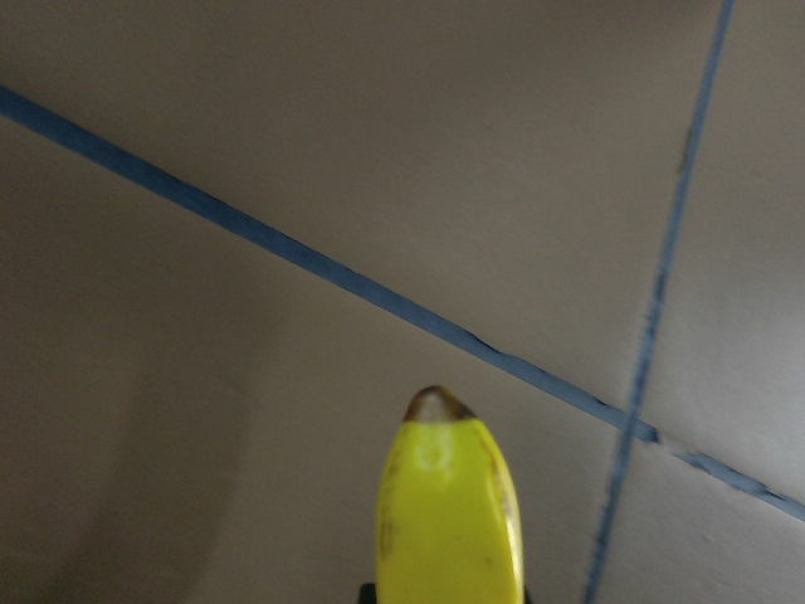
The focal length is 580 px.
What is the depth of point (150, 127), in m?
0.241
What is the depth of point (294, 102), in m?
0.268
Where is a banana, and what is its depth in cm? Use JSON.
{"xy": [448, 541], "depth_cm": 12.4}
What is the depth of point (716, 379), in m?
0.370
